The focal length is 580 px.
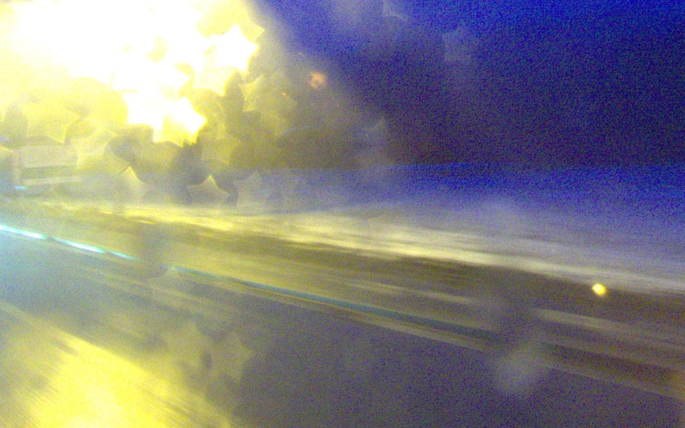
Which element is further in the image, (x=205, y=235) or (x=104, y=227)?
(x=104, y=227)

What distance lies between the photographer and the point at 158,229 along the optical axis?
12222mm

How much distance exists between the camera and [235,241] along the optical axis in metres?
10.1

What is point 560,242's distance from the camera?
9.45m

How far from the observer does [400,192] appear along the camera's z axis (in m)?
23.8

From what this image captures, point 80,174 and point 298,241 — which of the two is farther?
point 80,174

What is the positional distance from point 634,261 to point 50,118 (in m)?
77.4

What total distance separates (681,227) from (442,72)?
11431mm

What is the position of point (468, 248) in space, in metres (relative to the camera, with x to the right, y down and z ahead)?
(2.03, 0.54, 9.20)

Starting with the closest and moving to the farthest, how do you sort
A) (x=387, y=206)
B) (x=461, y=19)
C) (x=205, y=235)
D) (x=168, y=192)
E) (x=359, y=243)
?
1. (x=461, y=19)
2. (x=359, y=243)
3. (x=205, y=235)
4. (x=387, y=206)
5. (x=168, y=192)

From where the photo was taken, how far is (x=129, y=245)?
36.4 ft

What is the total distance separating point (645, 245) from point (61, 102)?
7591 cm

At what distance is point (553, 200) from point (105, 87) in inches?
497

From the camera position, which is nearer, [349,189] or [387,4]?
[387,4]

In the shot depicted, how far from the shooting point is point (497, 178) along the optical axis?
30.7m

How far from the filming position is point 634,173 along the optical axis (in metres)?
31.5

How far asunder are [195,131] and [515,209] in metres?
60.0

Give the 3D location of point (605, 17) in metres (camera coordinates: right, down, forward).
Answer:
(0.53, -0.39, 1.09)

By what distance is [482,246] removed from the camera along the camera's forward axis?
949 cm

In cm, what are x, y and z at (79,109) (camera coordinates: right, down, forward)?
(-3176, -1252, 7396)

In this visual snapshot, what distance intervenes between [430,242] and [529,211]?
5.65 m

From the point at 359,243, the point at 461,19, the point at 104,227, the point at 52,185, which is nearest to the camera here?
the point at 461,19

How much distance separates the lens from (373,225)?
45.1 feet
